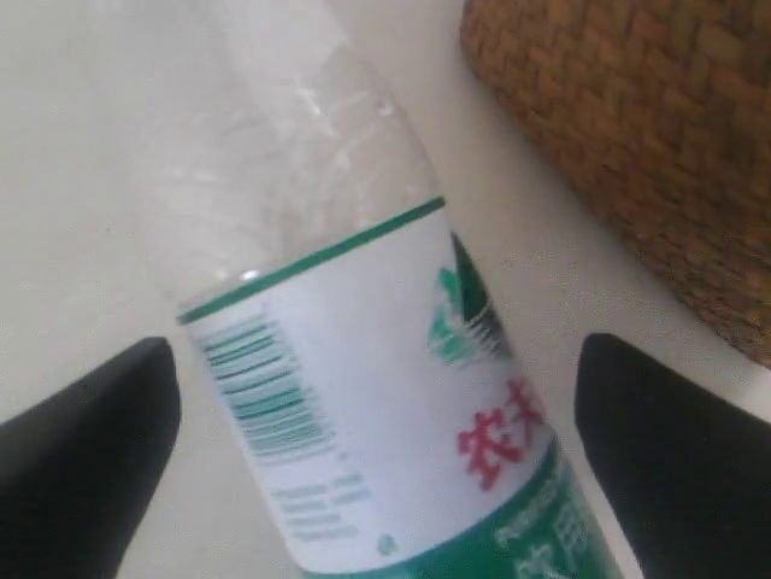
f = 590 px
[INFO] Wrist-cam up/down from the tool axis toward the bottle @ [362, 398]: Up.
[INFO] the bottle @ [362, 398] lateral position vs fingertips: 5 millimeters left.
